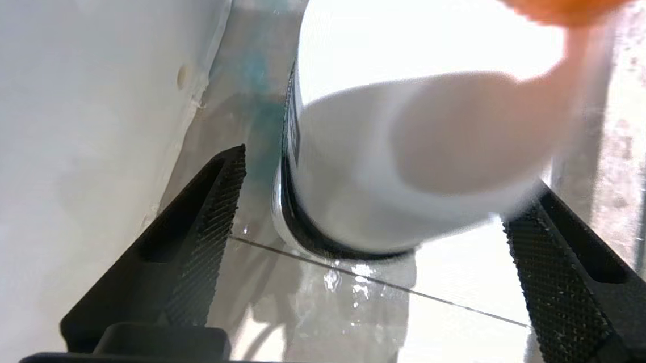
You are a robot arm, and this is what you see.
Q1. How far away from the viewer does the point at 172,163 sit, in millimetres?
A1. 280 mm.

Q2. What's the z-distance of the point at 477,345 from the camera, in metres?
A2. Estimated at 0.282 m.

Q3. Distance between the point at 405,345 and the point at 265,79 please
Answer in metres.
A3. Around 0.235 m.

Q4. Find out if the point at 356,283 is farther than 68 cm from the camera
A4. no

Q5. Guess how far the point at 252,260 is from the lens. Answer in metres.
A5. Roughly 0.274 m from the viewpoint.

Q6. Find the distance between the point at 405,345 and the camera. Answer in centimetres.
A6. Looks like 27.6 cm.

